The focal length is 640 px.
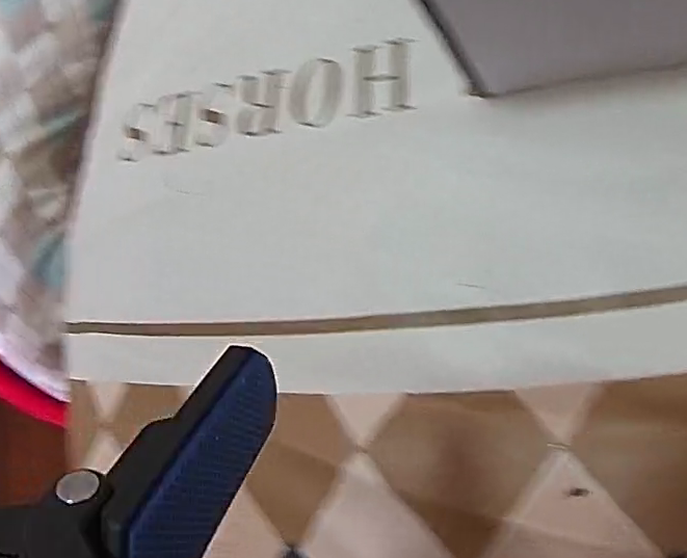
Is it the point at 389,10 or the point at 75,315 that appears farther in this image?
the point at 75,315

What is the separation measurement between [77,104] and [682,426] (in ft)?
1.223

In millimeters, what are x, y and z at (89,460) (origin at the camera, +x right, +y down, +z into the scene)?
(-112, 79, 252)

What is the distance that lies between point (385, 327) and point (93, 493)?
0.128 meters

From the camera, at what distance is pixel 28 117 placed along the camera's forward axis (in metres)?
0.350

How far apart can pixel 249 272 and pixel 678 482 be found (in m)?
0.155

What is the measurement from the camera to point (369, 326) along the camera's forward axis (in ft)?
0.664

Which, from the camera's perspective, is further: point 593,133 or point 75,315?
point 75,315

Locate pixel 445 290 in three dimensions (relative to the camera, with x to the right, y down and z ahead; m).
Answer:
(0.031, 0.004, 0.193)

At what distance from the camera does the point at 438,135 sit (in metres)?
0.205

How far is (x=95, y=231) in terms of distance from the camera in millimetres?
277

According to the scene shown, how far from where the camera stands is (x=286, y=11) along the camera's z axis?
253mm

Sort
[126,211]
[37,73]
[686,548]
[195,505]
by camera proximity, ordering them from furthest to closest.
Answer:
[37,73]
[126,211]
[686,548]
[195,505]

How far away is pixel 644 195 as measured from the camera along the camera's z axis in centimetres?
16.9

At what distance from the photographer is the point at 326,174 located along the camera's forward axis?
22.3 centimetres

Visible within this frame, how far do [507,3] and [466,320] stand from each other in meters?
0.092

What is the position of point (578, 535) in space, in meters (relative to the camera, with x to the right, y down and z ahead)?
(0.060, 0.074, 0.160)

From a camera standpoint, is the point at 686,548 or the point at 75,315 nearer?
the point at 686,548

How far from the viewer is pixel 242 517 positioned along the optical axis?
0.694 ft

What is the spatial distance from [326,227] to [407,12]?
0.085 meters

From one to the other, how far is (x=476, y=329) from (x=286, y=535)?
3.75 inches

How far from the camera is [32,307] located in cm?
34.7

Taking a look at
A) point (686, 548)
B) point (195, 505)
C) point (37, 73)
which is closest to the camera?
point (195, 505)
